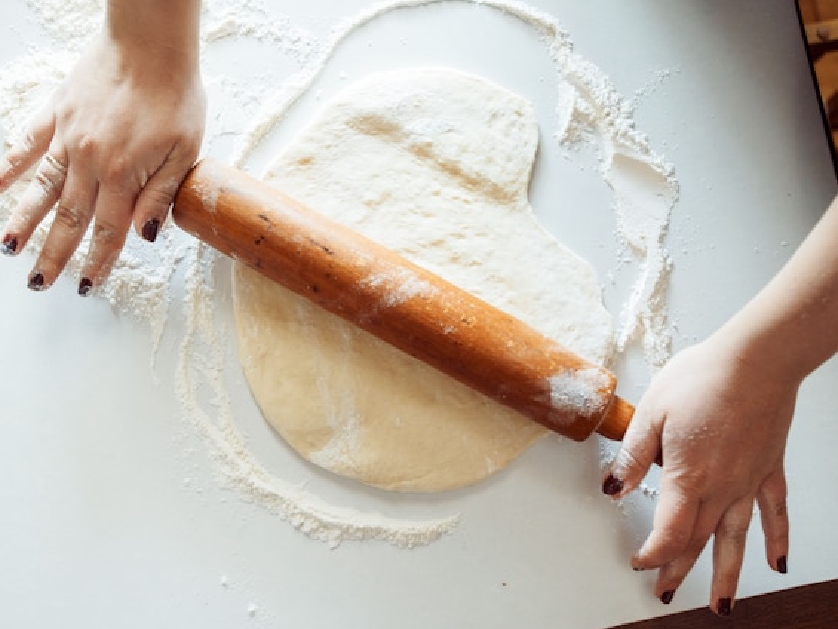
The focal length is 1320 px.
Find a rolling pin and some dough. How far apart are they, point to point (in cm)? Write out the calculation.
Rolling pin: pixel (401, 301), depth: about 77.3 cm
Dough: pixel (441, 223), depth: about 83.3 cm
Gap in the image plane: about 5.9 cm
Depth gap = 83.3 - 77.3 = 6.0 cm
Distance = sqrt(gap in the image plane^2 + depth gap^2) = sqrt(5.9^2 + 6.0^2) = 8.4 cm
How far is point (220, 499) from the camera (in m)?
0.838
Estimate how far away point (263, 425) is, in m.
0.845
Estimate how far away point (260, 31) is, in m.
0.873
